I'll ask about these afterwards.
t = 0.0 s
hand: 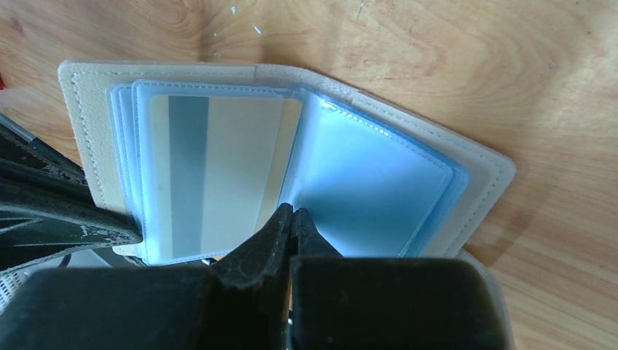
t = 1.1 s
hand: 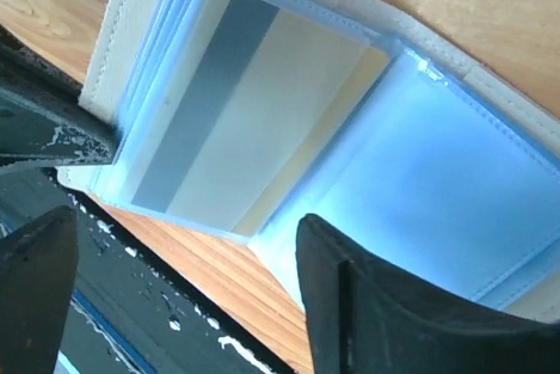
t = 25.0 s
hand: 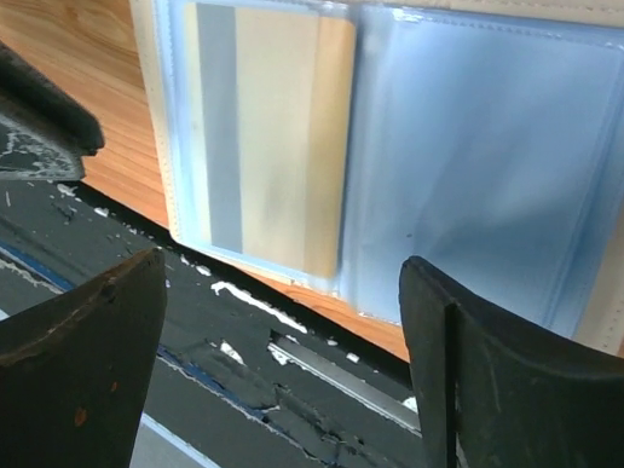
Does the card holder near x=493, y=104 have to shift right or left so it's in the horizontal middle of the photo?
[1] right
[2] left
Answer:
2
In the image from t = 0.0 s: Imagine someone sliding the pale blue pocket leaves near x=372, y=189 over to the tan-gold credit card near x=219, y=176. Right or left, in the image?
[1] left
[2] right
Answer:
1
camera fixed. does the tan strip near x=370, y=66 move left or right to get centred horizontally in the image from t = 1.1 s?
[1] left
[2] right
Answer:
1
